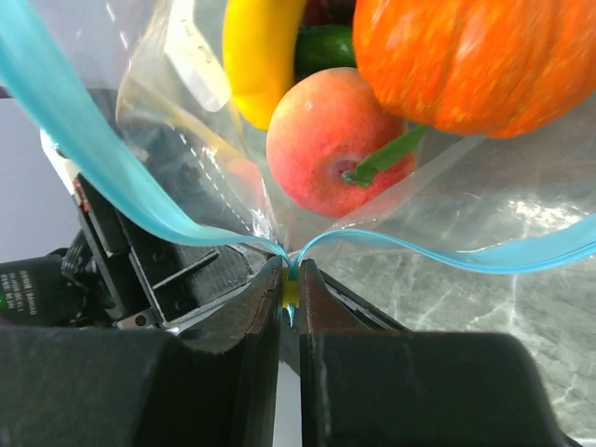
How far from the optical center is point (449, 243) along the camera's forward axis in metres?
0.248

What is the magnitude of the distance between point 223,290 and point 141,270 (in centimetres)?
5.1

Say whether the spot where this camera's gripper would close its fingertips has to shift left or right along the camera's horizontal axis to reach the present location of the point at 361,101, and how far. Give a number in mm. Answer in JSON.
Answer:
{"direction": "right", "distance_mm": 28}

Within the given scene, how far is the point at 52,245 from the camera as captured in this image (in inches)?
23.89

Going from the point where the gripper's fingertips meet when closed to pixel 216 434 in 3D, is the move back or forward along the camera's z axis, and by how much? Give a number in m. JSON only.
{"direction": "back", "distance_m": 0.087}

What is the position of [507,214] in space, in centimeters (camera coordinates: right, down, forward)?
(11.9, -0.4, 21.4)

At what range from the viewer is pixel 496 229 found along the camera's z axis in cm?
22.1

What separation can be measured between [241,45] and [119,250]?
0.127 m

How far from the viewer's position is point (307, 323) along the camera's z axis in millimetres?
82

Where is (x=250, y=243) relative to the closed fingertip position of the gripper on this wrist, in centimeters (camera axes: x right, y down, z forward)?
(-2.0, -0.9, 1.6)

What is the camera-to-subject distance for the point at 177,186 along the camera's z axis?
21.9cm

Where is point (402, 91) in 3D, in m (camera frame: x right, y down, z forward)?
(0.033, -0.043, 0.122)

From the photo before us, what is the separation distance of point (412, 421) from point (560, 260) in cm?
20.5

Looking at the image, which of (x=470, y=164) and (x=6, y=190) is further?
(x=6, y=190)

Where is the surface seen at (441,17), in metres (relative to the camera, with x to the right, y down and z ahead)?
(0.039, -0.058, 0.103)

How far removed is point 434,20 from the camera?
0.341 ft

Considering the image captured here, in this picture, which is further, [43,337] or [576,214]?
[576,214]

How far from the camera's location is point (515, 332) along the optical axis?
22.3 centimetres

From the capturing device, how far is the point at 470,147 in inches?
8.82

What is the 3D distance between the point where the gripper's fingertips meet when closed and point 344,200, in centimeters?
4.3

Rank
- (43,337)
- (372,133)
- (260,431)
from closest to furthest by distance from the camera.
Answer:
(43,337) → (260,431) → (372,133)

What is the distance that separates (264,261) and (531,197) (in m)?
0.152

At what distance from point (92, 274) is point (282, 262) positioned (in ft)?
0.585

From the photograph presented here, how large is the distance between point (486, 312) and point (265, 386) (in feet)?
0.593

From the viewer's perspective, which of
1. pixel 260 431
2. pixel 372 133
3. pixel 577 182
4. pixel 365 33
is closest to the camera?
pixel 260 431

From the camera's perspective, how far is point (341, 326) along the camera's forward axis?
3.15 inches

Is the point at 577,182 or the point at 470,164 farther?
the point at 470,164
